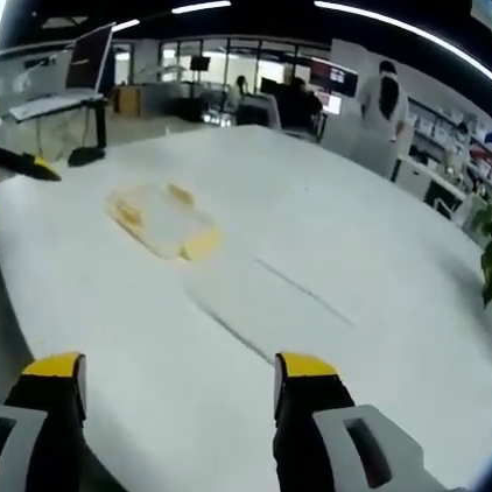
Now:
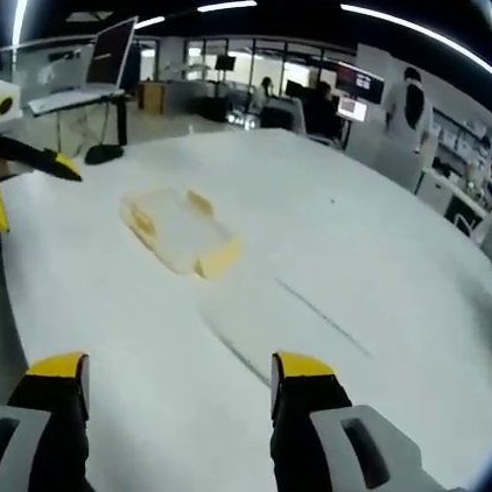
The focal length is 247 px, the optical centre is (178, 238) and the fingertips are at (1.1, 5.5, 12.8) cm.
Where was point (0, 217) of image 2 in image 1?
out of view
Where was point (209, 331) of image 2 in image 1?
[196, 307]
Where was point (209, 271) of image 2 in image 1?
[193, 254]
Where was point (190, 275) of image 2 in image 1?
[175, 259]
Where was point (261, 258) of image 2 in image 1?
[242, 241]
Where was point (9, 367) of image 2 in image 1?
[11, 358]
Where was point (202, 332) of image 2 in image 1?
[188, 309]
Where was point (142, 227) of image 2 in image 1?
[129, 220]
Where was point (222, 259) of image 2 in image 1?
[204, 243]
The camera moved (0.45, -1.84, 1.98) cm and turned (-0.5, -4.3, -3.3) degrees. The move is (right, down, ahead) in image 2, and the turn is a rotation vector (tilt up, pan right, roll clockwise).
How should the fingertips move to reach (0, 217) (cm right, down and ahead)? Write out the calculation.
Match in image 1: out of view, so can't triangulate
Estimated depth ≈ 18.3 cm
Right of the camera ≈ -16.3 cm
Down from the camera ≈ -2.0 cm
Offset = (right, down, depth) - fingertips = (-16.3, -2.0, 18.3) - (1.1, 5.5, 12.8) = (-17.4, -7.5, 5.5) cm
Between the fingers? no
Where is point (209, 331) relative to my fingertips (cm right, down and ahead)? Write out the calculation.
Match in image 1: (196, 307)
Lens distortion: too large to triangulate
Estimated depth ≈ 22.6 cm
Right of the camera ≈ 2.9 cm
Down from the camera ≈ 9.0 cm
Offset = (right, down, depth) - fingertips = (2.9, 9.0, 22.6) - (1.1, 5.5, 12.8) = (1.8, 3.5, 9.8) cm
Between the fingers? no
